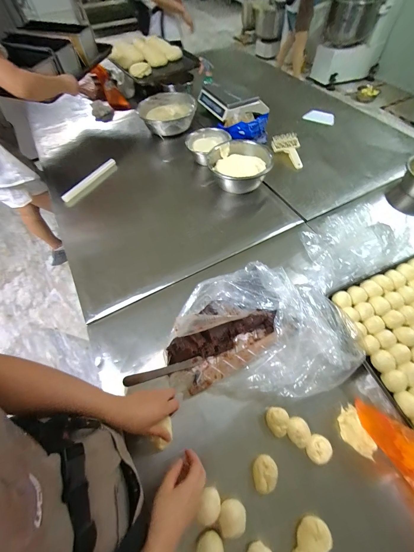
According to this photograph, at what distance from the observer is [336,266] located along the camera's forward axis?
669 mm

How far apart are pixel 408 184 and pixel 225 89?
1.048 meters

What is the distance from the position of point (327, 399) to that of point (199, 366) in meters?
0.321

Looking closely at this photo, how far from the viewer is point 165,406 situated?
0.497 meters

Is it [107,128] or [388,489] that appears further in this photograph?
[107,128]

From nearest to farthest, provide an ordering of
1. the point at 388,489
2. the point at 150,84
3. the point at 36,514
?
the point at 36,514 → the point at 388,489 → the point at 150,84

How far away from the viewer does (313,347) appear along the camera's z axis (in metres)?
0.554

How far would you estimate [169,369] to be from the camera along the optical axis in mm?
601

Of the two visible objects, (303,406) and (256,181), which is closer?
(303,406)

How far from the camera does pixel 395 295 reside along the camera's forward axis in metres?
0.633

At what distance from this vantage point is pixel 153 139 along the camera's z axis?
128.2 centimetres

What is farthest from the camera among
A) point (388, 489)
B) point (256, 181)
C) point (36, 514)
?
point (256, 181)

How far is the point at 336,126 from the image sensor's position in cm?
126.6

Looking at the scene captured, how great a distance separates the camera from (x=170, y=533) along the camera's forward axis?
1.153 ft

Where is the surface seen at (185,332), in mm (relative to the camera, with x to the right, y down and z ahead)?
(-53, 140, 586)

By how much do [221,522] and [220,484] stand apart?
0.091 m

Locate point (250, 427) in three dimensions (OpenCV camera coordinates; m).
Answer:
(0.106, 0.369, 0.575)

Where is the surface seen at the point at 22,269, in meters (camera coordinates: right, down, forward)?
(-1.397, -0.053, 1.781)

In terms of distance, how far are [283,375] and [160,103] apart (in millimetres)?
1381

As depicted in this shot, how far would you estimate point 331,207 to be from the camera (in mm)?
887

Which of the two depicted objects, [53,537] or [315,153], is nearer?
[53,537]

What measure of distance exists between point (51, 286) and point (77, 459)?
66.65 inches

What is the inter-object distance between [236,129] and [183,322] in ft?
3.215
